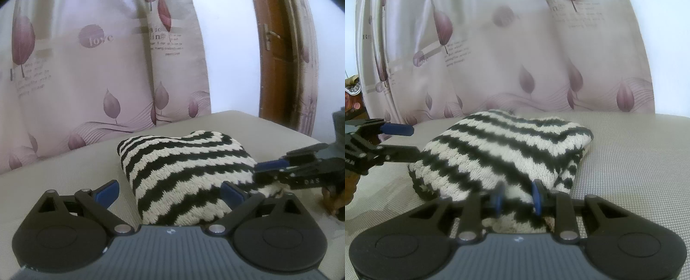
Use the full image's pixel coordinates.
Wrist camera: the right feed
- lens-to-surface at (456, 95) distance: 619 mm.
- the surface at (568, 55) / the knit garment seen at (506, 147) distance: 341 mm.
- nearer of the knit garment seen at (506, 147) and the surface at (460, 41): The knit garment seen at (506, 147).
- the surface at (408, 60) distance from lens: 655 mm.
